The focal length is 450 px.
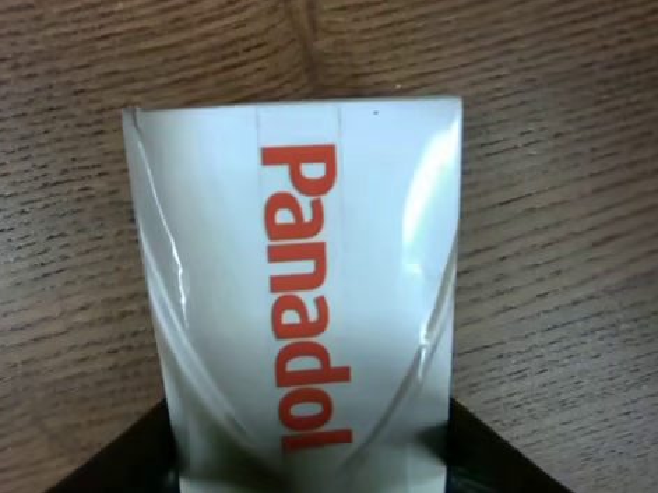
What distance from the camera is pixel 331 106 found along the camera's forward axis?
0.213ft

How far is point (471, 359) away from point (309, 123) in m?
0.070

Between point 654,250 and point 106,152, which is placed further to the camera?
point 654,250

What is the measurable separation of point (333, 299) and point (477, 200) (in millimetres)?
47

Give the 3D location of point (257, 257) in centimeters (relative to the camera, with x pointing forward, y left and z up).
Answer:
(6.7, 1.1, -0.2)

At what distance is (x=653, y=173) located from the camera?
10.4cm

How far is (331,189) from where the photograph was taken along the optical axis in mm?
67

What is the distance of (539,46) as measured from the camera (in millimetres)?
95

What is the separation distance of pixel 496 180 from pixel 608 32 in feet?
0.127

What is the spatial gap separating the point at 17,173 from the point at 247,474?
7.0 cm

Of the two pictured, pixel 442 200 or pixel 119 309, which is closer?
pixel 442 200

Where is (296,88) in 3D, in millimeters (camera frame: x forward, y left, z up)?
(89, 6, 31)

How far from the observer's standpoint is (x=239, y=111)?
6.3cm

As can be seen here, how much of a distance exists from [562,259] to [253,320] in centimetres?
7.5

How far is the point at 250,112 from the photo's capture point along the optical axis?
0.209 ft

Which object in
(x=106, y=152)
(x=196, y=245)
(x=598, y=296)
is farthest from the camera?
(x=598, y=296)

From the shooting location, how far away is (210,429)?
0.235ft

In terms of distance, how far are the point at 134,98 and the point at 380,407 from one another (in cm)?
7.1

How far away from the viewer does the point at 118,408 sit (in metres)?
0.095

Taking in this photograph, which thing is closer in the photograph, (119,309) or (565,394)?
(119,309)

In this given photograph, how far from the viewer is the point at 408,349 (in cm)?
7.3

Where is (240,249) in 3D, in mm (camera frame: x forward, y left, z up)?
(66, 13, 0)

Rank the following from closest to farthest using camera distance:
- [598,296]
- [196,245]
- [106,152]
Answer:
[196,245] → [106,152] → [598,296]
